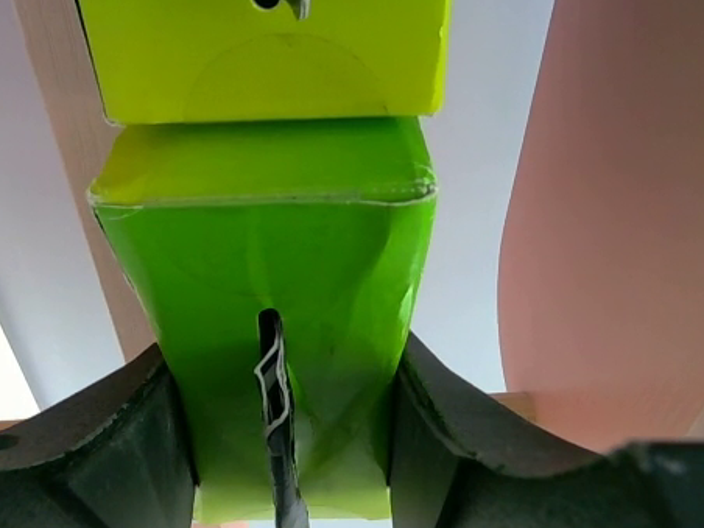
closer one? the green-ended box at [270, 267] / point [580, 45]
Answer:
the green-ended box at [270, 267]
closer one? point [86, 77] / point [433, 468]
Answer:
point [433, 468]
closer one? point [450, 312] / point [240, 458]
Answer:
point [240, 458]
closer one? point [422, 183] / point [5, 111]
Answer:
point [422, 183]
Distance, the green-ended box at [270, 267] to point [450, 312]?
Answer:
about 399 mm
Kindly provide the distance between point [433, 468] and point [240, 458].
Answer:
about 54 mm
